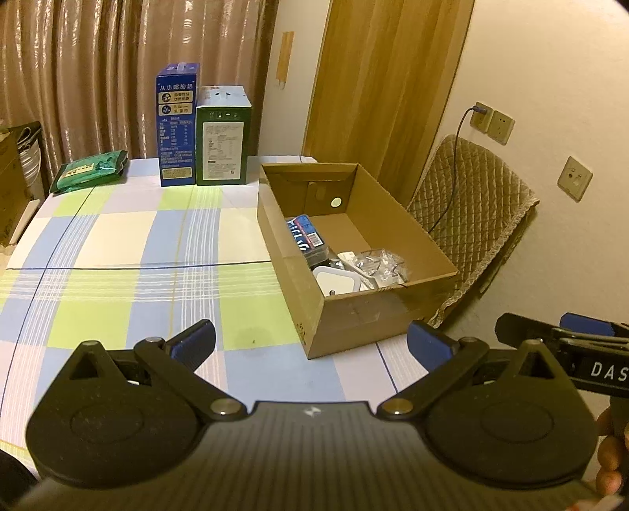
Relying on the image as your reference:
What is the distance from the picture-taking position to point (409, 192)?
3.723 ft

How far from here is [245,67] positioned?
1260 mm

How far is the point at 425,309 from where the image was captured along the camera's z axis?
412 mm

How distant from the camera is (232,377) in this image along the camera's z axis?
1.138ft

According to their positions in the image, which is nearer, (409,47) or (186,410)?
(186,410)

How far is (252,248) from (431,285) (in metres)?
0.33

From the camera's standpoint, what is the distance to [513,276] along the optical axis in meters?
0.73

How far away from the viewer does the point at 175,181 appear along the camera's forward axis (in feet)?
2.12

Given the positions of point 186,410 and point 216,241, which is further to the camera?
point 216,241

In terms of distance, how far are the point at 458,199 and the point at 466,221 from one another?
76mm

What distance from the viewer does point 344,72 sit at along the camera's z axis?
74.0 cm

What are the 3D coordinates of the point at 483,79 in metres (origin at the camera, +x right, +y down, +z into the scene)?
(0.554, -0.562, 0.717)

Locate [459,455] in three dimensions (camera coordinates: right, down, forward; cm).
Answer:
(2.8, 3.9, 4.1)

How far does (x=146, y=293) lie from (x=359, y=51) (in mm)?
818

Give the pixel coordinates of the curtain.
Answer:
[98,79]

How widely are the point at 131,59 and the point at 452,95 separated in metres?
1.49

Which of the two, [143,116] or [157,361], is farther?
[143,116]

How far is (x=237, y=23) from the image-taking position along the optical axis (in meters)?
1.10
